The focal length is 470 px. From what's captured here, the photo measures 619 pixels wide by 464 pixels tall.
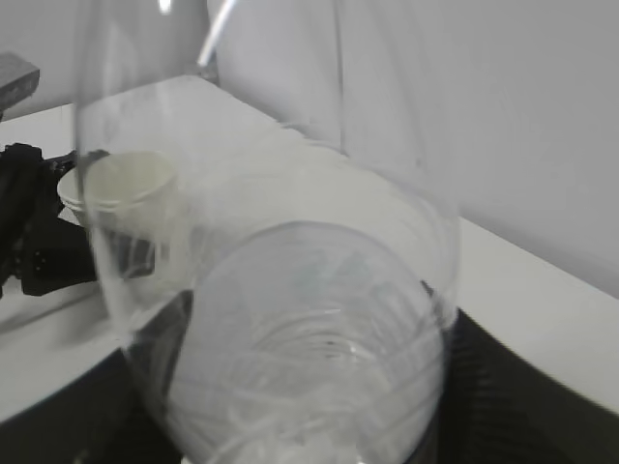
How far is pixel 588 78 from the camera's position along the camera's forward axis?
0.263 metres

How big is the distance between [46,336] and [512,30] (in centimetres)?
35.0

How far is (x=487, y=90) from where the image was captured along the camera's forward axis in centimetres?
32.1

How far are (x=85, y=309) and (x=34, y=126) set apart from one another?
41.5 centimetres

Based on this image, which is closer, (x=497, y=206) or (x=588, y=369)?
(x=588, y=369)

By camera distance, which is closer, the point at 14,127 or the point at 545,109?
the point at 545,109

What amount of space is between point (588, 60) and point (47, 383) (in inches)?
13.96

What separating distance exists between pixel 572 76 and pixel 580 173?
2.27 inches

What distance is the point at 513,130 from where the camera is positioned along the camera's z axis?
315 mm

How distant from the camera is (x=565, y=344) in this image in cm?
27.8

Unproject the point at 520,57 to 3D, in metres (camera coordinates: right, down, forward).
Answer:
(0.127, -0.096, 0.291)

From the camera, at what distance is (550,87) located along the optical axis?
283 mm

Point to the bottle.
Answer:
(300, 348)

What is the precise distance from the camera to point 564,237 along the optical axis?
31.4 centimetres

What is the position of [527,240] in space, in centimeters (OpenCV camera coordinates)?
(15.4, 1.8, 34.2)

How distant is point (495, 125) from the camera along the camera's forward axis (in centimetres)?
32.6

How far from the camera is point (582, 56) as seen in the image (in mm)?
261

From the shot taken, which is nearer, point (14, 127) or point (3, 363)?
point (3, 363)
